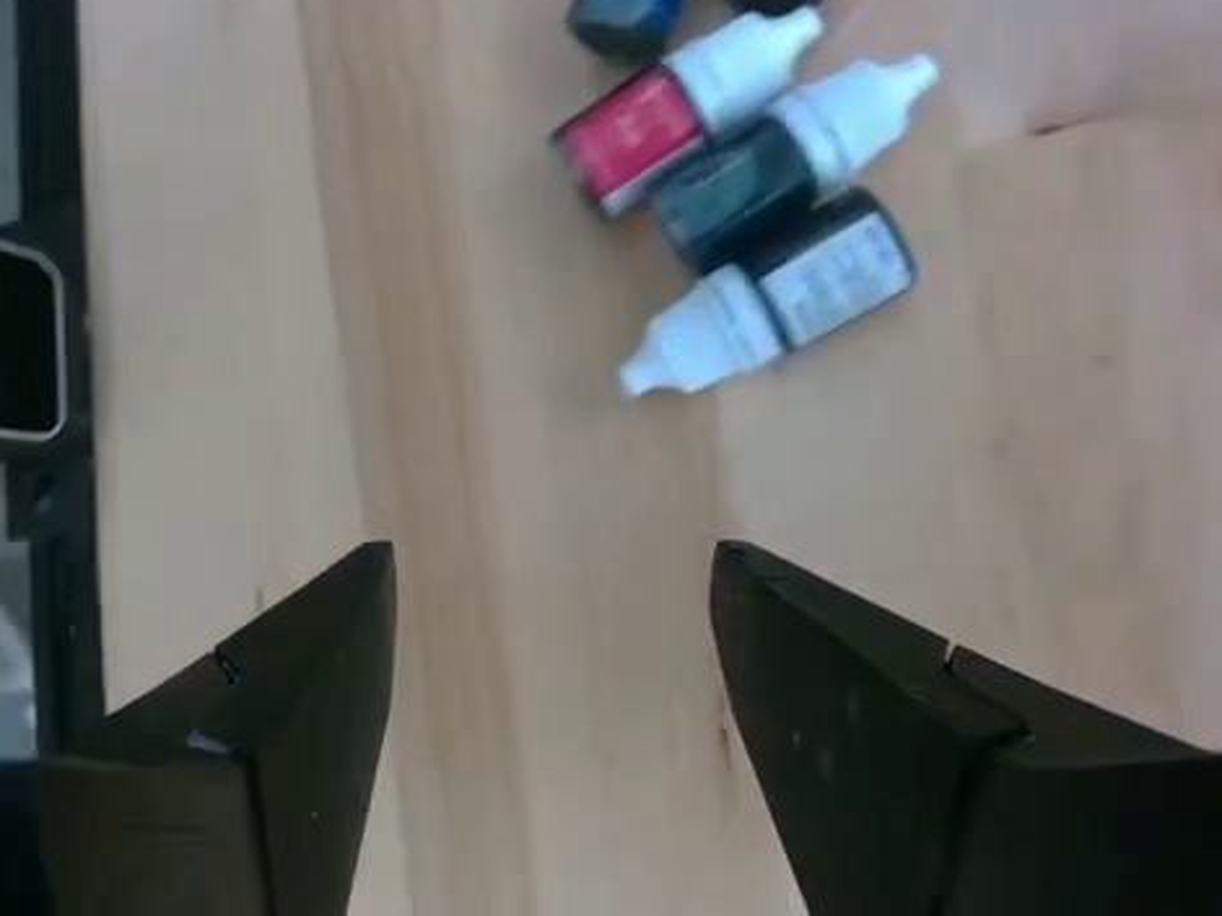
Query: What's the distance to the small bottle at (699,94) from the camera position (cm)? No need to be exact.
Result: The depth is 14 cm.
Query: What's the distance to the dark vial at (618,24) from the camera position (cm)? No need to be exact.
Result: The depth is 15 cm.
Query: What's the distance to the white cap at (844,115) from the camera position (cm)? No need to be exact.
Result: The depth is 13 cm.
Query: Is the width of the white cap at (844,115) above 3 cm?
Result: No
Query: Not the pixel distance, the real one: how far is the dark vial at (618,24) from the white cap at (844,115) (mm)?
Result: 42 mm or so.
